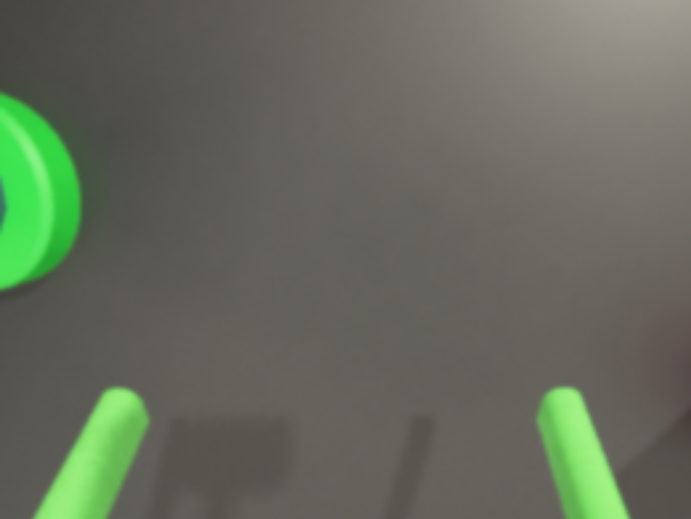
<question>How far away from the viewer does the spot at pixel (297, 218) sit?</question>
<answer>The camera is 239 millimetres from the spot at pixel (297, 218).</answer>
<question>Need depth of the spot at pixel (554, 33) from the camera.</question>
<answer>202 millimetres or so.</answer>
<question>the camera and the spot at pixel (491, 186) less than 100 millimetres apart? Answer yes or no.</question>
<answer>no</answer>
